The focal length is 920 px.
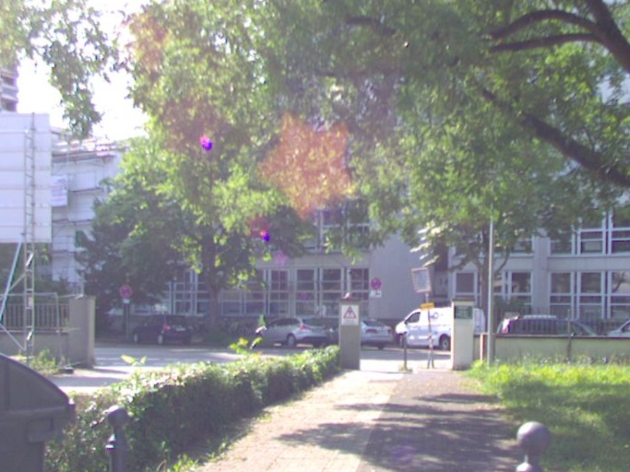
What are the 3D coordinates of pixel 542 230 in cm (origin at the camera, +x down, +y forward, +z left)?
(-10, 1893, -467)

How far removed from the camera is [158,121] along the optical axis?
24.2 feet

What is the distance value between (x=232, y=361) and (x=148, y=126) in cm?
3819

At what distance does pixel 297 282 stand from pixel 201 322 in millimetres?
7525

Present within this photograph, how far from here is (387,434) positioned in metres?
12.1

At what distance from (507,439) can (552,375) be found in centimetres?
1239

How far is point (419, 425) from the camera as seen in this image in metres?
13.5

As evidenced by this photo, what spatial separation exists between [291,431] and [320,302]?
44177 mm

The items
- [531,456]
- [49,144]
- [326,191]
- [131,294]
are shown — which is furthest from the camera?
[131,294]

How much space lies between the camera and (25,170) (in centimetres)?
2513

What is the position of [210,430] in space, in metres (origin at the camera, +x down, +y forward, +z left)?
(1.60, 7.66, 0.88)

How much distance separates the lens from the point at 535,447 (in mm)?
10764

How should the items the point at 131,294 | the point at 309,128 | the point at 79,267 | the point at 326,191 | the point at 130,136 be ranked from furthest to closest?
1. the point at 79,267
2. the point at 131,294
3. the point at 326,191
4. the point at 309,128
5. the point at 130,136

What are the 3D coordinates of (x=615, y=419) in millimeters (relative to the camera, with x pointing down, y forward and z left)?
(2738, 13842, -4602)

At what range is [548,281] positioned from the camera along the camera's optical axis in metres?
53.7

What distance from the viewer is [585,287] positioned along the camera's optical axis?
2131 inches

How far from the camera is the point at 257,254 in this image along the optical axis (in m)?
45.2

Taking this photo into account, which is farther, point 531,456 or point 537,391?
point 537,391

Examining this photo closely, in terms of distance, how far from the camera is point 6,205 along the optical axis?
25.1 meters

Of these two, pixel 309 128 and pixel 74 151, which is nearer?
pixel 309 128

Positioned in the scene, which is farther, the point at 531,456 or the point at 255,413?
the point at 531,456

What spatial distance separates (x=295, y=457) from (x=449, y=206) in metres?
10.6

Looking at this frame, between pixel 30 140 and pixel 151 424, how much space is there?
40.2ft
